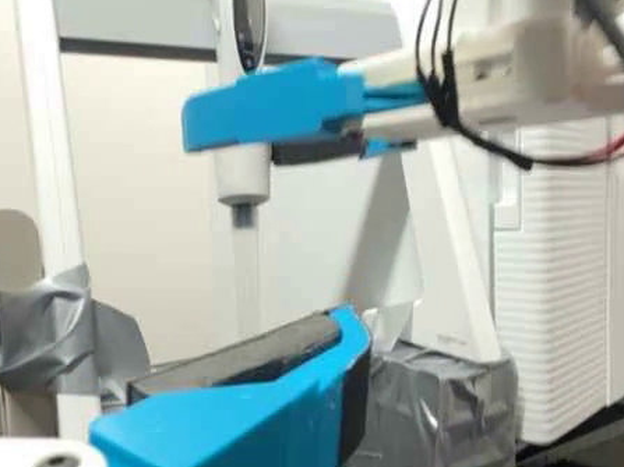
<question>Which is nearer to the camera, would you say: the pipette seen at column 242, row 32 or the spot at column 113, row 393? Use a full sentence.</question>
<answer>Looking at the pipette seen at column 242, row 32 and the spot at column 113, row 393, the camera sits closer to the spot at column 113, row 393.</answer>
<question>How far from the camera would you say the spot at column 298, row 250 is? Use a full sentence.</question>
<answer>The camera is separated from the spot at column 298, row 250 by 24.1 inches.</answer>
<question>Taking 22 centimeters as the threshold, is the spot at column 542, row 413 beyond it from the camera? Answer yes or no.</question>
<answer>Yes</answer>
